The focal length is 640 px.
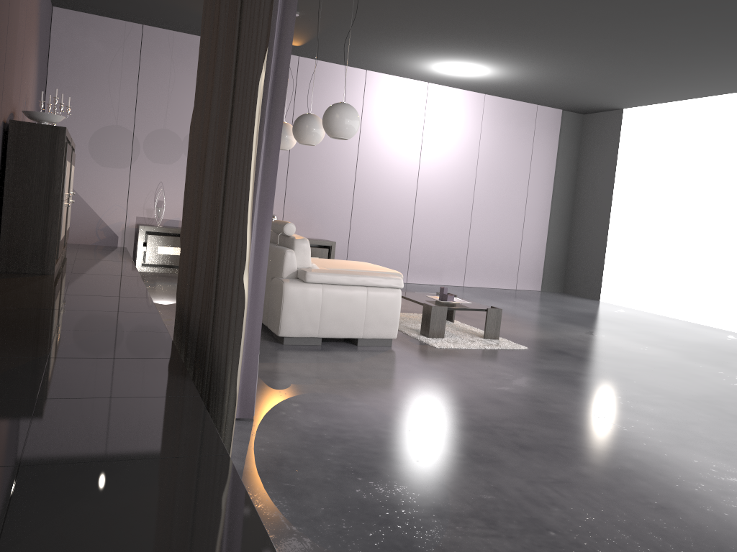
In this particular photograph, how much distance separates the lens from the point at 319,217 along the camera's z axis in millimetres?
8934

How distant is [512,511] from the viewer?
2231mm

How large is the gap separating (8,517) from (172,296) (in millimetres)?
4937

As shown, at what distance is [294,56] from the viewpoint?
28.2 feet

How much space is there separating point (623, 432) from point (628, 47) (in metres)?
4.76

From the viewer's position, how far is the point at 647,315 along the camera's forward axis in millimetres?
8637

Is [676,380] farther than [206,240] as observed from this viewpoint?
Yes

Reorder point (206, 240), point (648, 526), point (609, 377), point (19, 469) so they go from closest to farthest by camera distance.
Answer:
point (19, 469)
point (648, 526)
point (206, 240)
point (609, 377)

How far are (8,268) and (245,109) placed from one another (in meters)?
2.94

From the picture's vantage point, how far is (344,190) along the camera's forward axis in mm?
9047

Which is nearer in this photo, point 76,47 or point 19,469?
point 19,469

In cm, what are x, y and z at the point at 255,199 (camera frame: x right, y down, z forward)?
(-48, -19, 274)

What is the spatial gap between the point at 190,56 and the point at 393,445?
667 cm

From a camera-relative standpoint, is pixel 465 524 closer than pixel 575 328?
Yes

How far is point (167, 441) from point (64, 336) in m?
1.33

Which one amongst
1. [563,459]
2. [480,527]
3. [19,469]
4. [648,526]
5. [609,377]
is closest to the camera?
[19,469]

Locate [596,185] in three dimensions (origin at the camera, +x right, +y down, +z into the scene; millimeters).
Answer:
(3661, -957, 10246)

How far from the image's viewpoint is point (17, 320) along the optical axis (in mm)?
3053

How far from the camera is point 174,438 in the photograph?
5.87 ft

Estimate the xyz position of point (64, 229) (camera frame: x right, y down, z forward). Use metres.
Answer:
(-2.53, -0.12, 5.31)

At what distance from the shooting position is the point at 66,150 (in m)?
4.70

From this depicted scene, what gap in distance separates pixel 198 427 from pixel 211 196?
1.51m

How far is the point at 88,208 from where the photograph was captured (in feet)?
25.5
